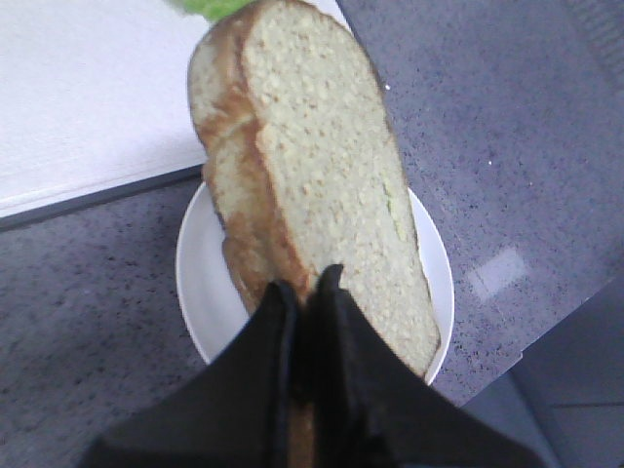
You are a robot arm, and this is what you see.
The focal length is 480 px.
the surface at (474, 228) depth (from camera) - 15 inches
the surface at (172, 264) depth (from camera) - 11 inches
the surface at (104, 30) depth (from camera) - 12 inches
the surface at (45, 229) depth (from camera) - 10 inches
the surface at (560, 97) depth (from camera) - 19 inches
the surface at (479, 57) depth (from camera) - 18 inches
